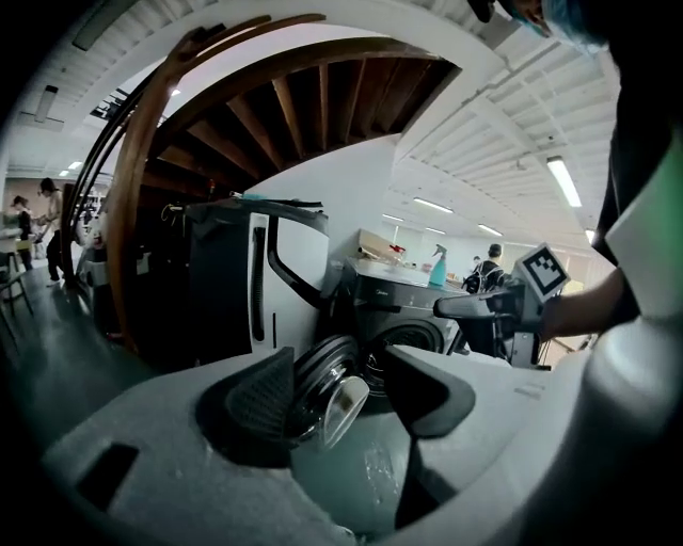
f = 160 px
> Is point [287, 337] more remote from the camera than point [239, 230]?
yep
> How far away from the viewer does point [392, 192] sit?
approx. 4.13 meters
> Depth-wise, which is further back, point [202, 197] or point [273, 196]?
point [273, 196]
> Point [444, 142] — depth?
approx. 1.68 meters
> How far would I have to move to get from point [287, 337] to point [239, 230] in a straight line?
approx. 0.53 meters
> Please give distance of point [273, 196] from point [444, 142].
approx. 2.41 meters
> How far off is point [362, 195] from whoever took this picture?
approx. 1.87 meters
